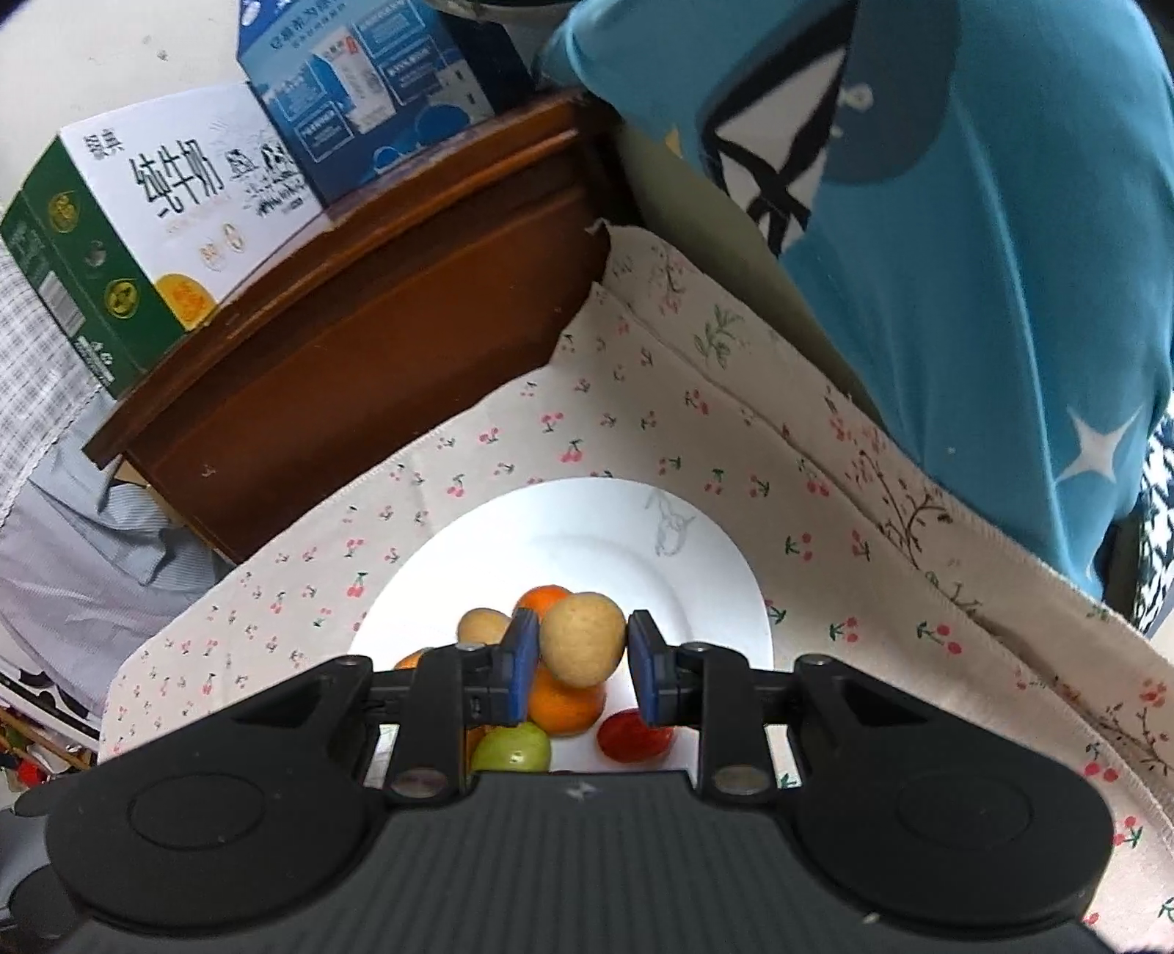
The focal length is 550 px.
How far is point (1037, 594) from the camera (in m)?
0.105
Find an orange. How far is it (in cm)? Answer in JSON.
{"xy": [560, 710], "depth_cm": 18.2}
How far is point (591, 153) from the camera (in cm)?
29.5
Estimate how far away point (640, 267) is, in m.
0.289
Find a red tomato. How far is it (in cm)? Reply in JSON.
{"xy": [625, 740], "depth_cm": 17.4}
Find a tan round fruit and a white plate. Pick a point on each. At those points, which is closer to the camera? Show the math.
Tan round fruit: pixel (580, 637), depth ≈ 14.1 cm
White plate: pixel (629, 541), depth ≈ 24.2 cm
Comparison: 14.1 < 24.2
Closer: tan round fruit
